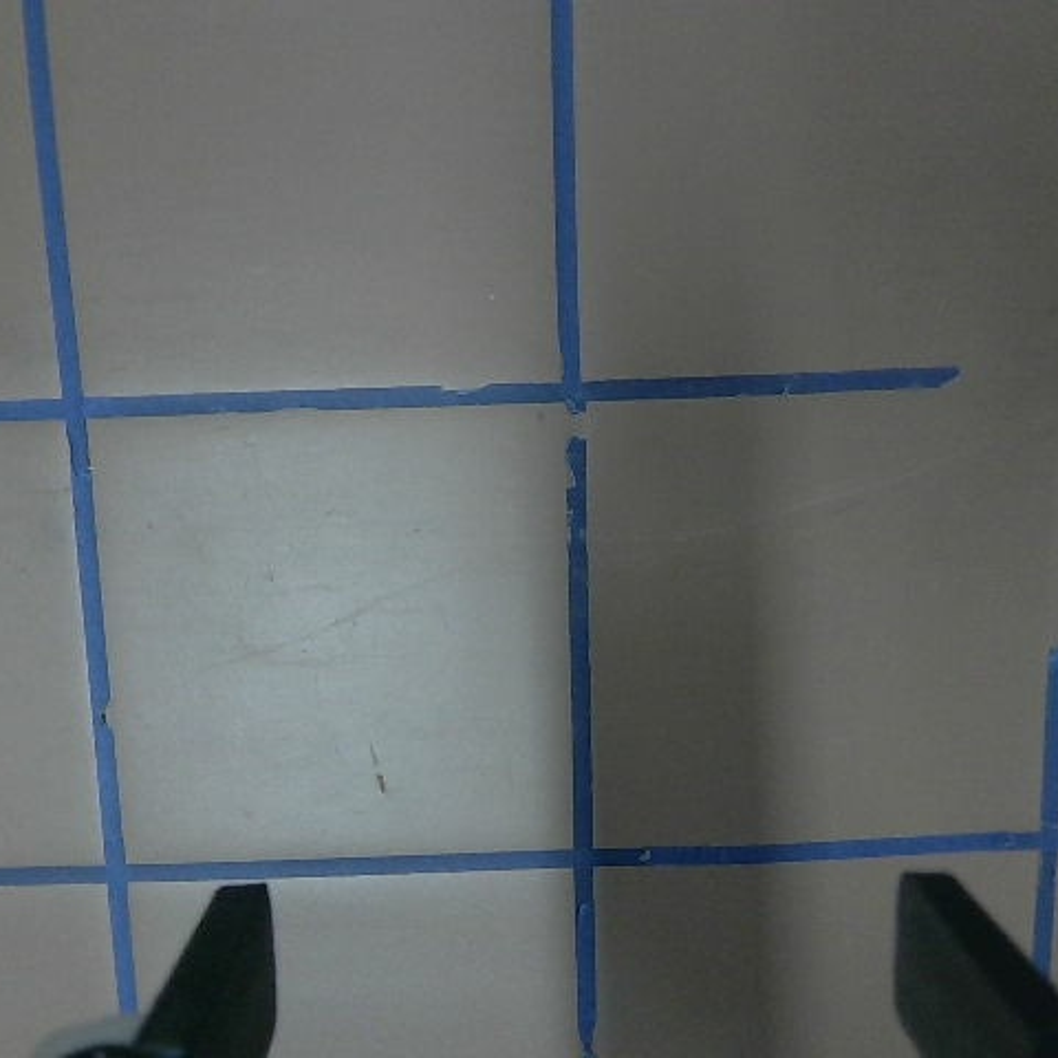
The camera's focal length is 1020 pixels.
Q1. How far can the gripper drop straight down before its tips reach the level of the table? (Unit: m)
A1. Approx. 0.347 m.

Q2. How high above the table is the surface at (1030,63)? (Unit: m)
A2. Approx. 0.000 m.

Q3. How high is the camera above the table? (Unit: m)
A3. Approx. 0.496 m.

